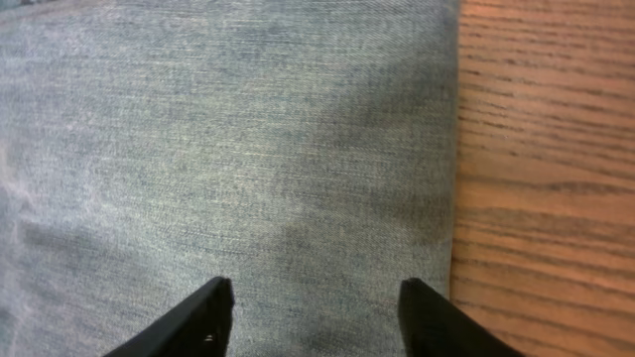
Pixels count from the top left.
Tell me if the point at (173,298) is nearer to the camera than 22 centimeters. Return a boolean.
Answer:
True
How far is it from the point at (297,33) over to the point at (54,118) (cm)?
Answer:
13.6 centimeters.
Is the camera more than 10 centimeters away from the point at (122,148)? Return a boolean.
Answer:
True
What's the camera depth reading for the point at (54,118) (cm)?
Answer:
16.6 centimeters.
